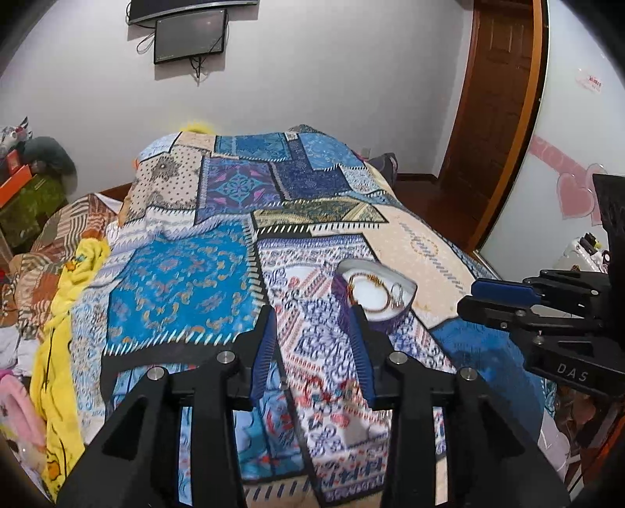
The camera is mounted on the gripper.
Depth estimate for the spot at pixel (425, 226), please. In cm, please. -> 44.4
Please estimate how far the spot at pixel (117, 174) lies from the patchwork bedspread at (175, 281). In cm, please. -> 144.6
Of the spot at pixel (400, 125) and the patchwork bedspread at (175, 281), which is a longer way from the camera? -> spot at pixel (400, 125)
Tell me the distance from the camera to the spot at pixel (185, 349). In cm, please. -> 19.5
